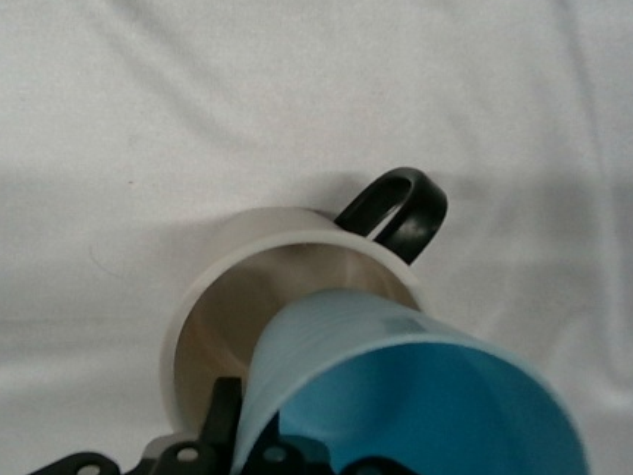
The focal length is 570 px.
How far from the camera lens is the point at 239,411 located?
0.149 m

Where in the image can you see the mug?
[292, 295]

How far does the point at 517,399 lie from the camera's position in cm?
16.0

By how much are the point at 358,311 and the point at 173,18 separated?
0.154 metres

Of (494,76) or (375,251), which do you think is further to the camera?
(494,76)

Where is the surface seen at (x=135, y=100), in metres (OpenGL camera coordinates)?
(-0.080, 0.060, -0.243)

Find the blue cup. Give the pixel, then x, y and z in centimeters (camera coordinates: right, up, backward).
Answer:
(424, 434), at (3.5, -6.5, -19.2)

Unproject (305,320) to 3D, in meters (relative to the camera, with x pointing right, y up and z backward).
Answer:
(-0.004, -0.026, -0.182)

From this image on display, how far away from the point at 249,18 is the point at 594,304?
22.0cm

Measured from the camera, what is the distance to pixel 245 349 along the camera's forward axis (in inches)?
10.29

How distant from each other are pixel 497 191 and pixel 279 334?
14.7 cm

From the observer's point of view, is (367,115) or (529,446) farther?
(367,115)

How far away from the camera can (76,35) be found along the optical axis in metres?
0.235

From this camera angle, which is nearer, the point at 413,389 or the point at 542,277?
the point at 413,389

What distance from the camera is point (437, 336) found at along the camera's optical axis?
142 millimetres

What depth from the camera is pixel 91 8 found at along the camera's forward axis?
0.765 feet

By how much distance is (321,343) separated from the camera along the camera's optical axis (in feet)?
0.479

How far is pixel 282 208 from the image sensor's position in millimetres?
258

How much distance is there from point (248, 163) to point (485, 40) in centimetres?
12.3
